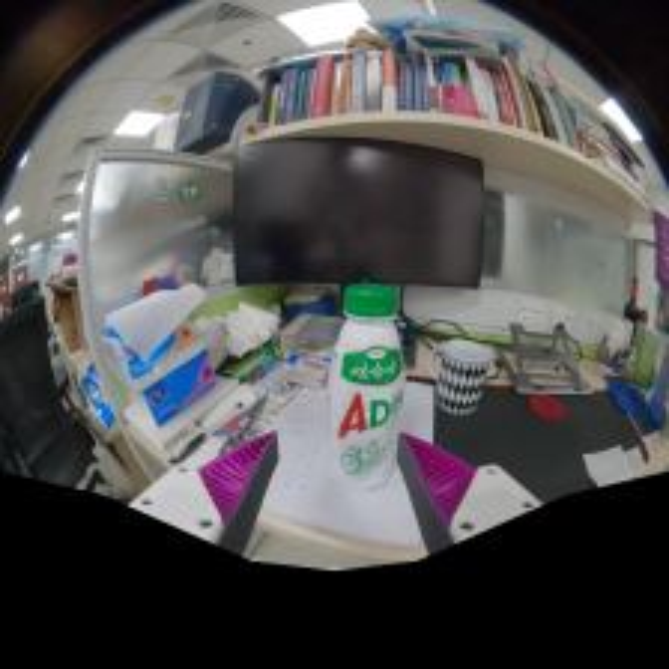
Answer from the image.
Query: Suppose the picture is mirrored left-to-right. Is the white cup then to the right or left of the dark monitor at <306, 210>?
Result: left
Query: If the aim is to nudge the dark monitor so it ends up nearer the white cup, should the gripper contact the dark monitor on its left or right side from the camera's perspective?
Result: left
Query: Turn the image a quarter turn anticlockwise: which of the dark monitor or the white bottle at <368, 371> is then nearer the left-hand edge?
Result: the dark monitor
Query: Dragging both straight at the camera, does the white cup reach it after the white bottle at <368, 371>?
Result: yes
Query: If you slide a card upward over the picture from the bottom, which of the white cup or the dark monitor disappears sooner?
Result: the white cup
